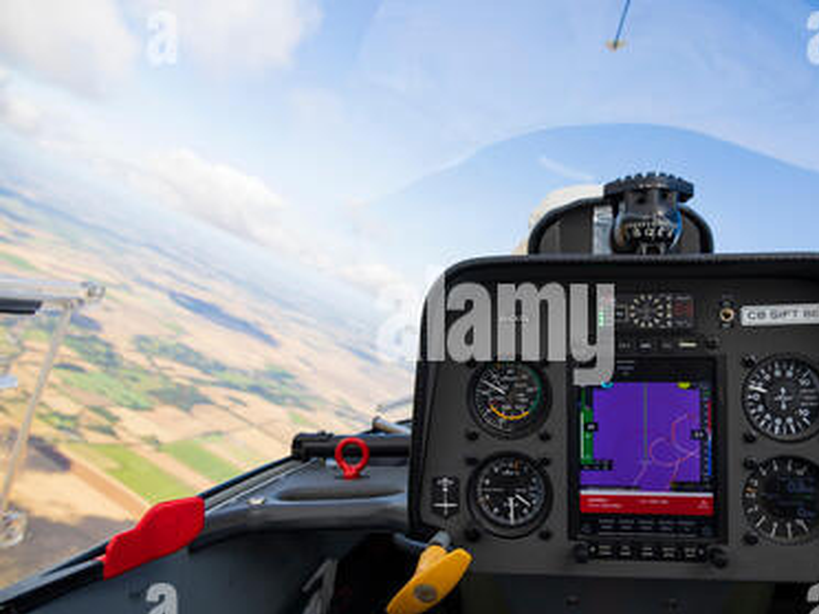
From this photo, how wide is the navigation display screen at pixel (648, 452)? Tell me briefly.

Somewhere near 9.5 cm.

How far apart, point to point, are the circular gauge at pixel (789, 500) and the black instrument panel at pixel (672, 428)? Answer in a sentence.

I'd say 9.3 cm.

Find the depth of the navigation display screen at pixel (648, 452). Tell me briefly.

Roughly 45.4 cm from the viewpoint.

